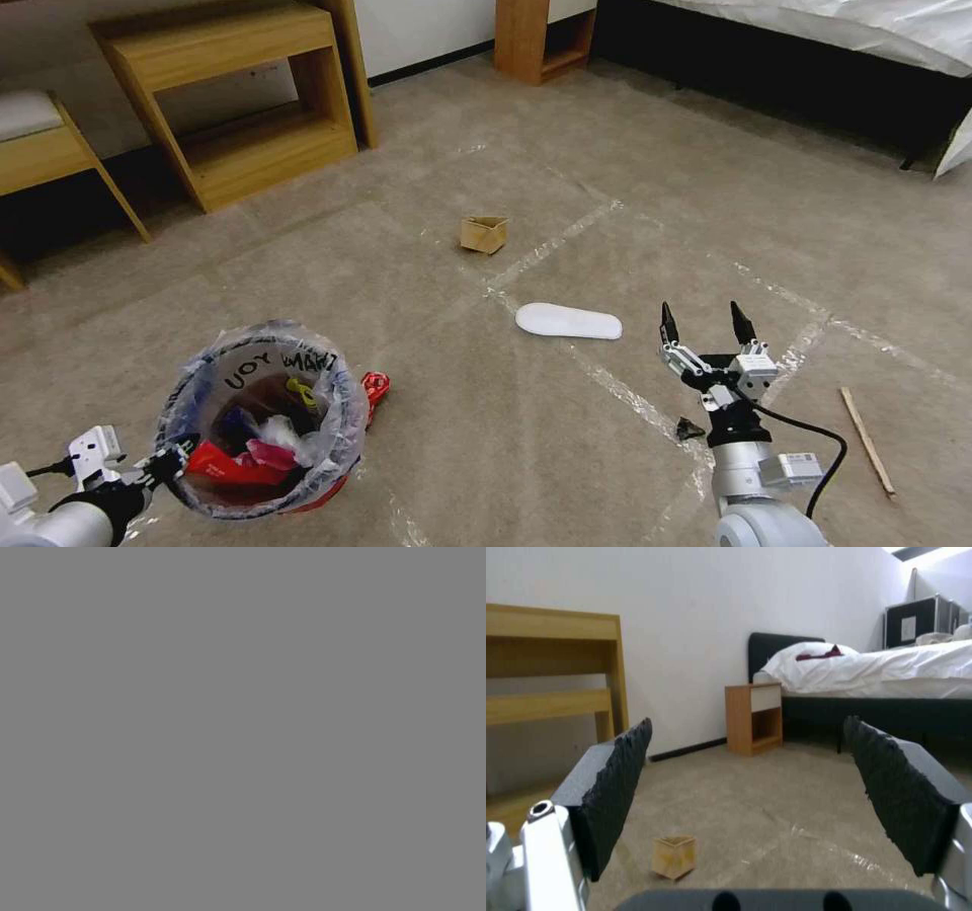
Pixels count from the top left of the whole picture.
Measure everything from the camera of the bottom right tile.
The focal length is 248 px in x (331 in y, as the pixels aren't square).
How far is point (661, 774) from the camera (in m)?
1.756
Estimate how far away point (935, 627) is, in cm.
390.9
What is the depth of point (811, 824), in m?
1.048
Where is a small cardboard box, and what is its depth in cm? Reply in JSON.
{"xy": [674, 856], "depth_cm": 81.1}
